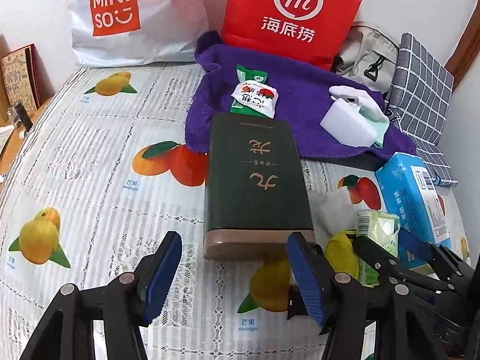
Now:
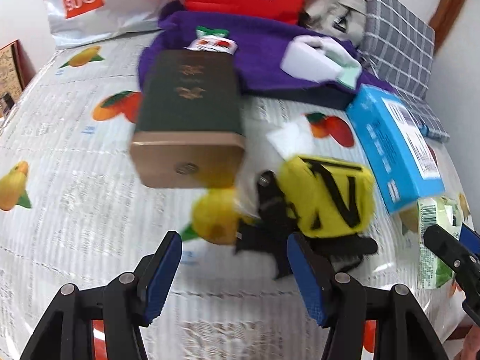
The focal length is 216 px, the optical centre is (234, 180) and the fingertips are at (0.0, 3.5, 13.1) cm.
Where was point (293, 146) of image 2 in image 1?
[337, 219]
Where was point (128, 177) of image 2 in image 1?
[184, 247]
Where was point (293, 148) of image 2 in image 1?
[336, 220]
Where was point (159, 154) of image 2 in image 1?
[237, 250]
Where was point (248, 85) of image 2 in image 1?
[300, 153]
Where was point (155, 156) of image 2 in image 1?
[232, 251]
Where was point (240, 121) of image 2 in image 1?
[310, 216]
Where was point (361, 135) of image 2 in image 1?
[387, 197]
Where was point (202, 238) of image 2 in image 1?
[261, 307]
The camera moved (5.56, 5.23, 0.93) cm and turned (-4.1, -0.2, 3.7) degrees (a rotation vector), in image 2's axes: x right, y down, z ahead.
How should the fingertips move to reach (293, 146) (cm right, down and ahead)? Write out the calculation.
Same point in image 1: (337, 219)
Lens distortion: too large to triangulate
Depth ≈ 20.1 cm
Right of the camera ≈ 5.7 cm
Down from the camera ≈ -3.3 cm
From the fingertips = (right, down, depth) - fingertips = (5.7, -3.3, 20.1) - (0.0, 3.5, 13.1) = (5.7, -6.8, 7.0) cm
Would closing now pinch that exact spot? no
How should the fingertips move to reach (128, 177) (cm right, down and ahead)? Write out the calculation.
Same point in image 1: (184, 247)
Lens distortion: too large to triangulate
Depth ≈ 17.7 cm
Right of the camera ≈ -9.5 cm
Down from the camera ≈ -0.3 cm
From the fingertips = (right, down, depth) - fingertips = (-9.5, -0.3, 17.7) - (0.0, 3.5, 13.1) = (-9.5, -3.8, 4.6) cm
Would closing now pinch that exact spot? no
